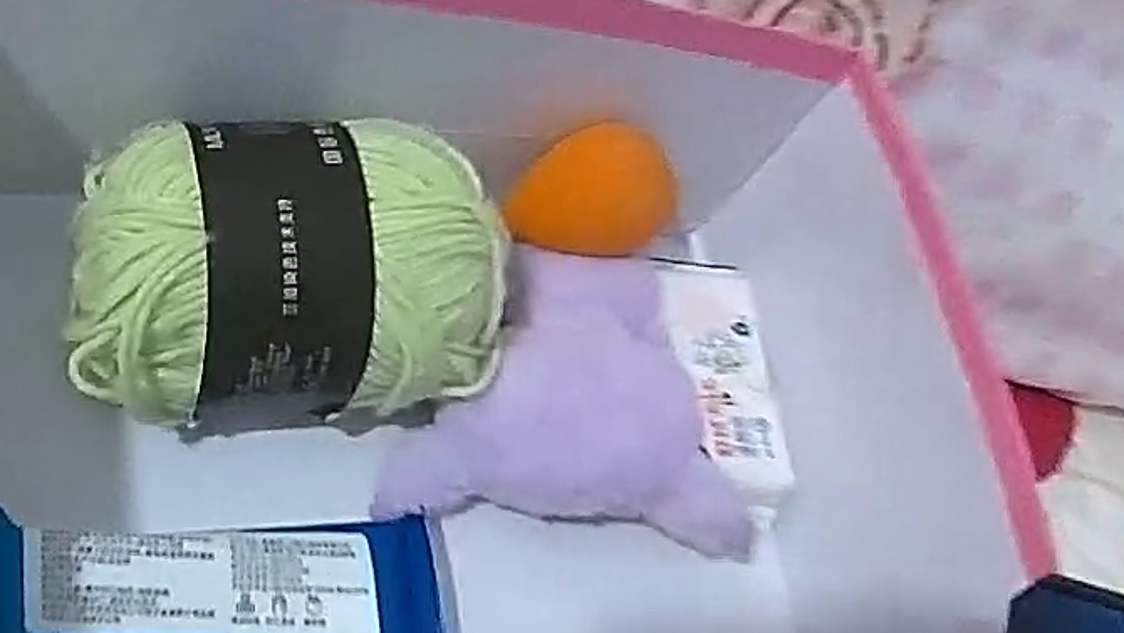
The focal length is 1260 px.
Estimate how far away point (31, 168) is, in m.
0.351
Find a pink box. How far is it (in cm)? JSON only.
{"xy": [14, 49], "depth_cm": 30.4}
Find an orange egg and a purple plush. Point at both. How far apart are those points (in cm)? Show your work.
Orange egg: at (601, 193), depth: about 36.4 cm
Purple plush: at (582, 428), depth: about 34.4 cm
Difference in the image plane: about 7.1 cm
Depth difference = 36.4 - 34.4 = 2.0 cm
Straight-line distance = sqrt(difference in the image plane^2 + depth difference^2) = sqrt(7.1^2 + 2.0^2) = 7.4 cm
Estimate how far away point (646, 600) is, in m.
0.369
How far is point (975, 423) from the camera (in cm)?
31.3
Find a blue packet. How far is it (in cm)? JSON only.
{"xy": [312, 632], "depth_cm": 31.1}
